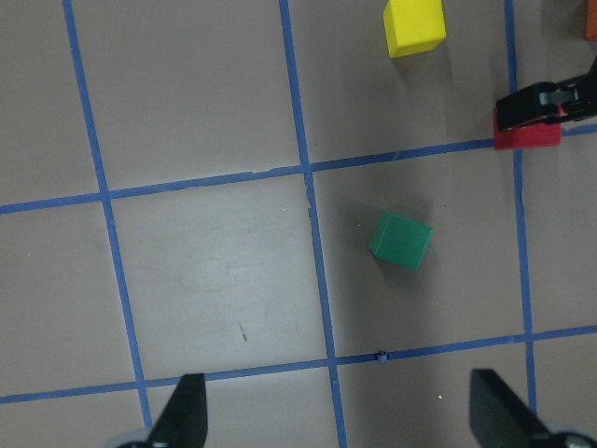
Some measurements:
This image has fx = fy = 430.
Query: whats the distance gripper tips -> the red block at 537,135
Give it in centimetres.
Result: 39.0 centimetres.
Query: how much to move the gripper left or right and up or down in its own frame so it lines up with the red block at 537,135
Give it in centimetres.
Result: 22.6 centimetres right; 11.6 centimetres up.
